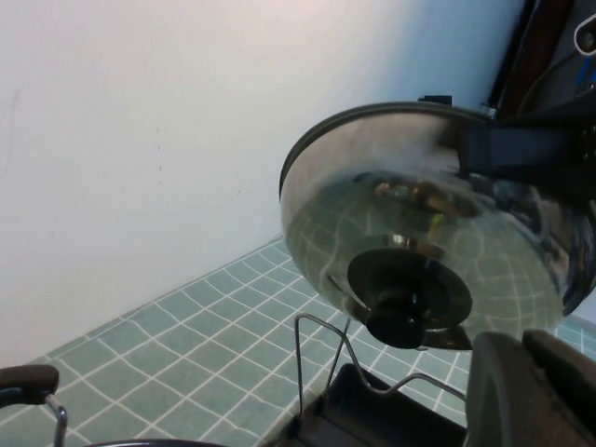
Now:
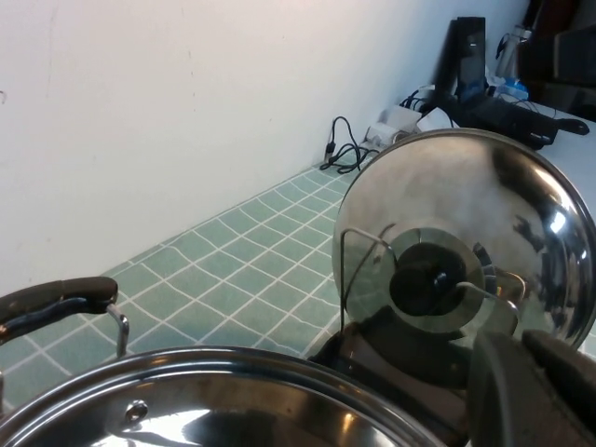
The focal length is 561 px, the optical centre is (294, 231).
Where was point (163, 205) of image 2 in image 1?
[124, 278]
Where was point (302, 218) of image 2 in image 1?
[268, 290]
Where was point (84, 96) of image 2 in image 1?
[44, 172]
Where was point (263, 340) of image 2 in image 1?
[220, 422]
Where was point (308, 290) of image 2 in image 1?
[271, 366]
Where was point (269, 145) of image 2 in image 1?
[237, 217]
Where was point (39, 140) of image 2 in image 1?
out of view
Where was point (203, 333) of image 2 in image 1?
[158, 415]
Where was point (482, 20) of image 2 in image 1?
[449, 98]
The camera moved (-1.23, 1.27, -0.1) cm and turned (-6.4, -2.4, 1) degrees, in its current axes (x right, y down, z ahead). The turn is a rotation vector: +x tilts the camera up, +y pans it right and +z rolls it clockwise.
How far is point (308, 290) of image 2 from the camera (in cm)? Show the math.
Match in image 1: (271, 366)
Lens distortion: small
With the camera's turn undone = (271, 366) rotated by (6.4, 2.4, -1) degrees = (297, 301)
Shift in x = 297 − 308 = -11 px
Pixels from centre = 297 − 294 = 3 px
Depth = (focal length × move right − pixels from centre × move ahead) / shift = (561 × (-1.23) − 3 × (-0.1)) / (-11) = (-690.03 − (-0.3)) / (-11) = -689.73 / (-11) = 62.7 cm
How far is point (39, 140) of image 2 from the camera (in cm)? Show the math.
Match in image 1: out of view, so can't triangulate
Estimated depth ≈ 41.6 cm
